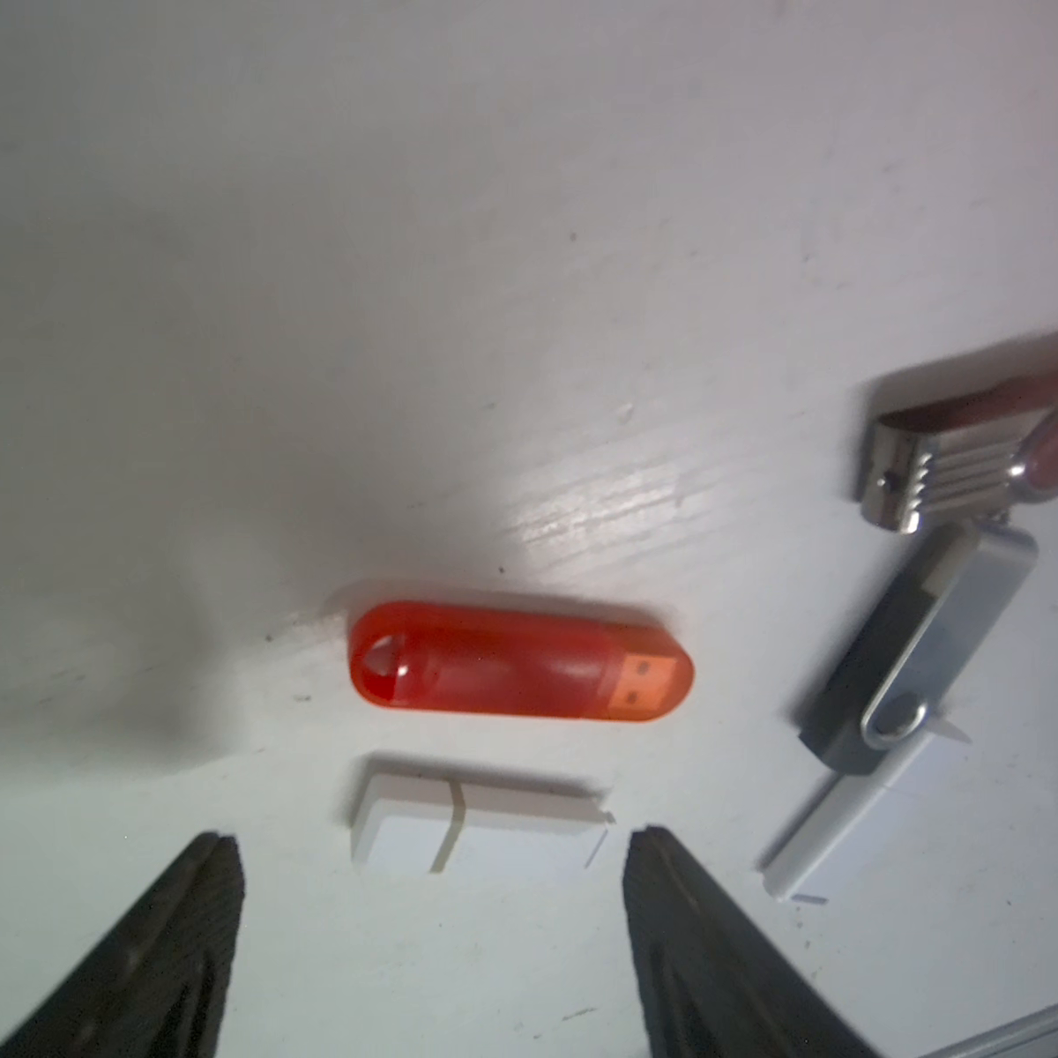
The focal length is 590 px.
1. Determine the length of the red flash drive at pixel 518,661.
Around 6.4 cm
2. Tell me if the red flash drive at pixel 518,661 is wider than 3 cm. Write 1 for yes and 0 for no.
0
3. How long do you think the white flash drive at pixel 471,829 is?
Around 5.5 cm
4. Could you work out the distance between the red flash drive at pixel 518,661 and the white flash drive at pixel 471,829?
Around 4.1 cm
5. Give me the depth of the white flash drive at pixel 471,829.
Around 12.0 cm
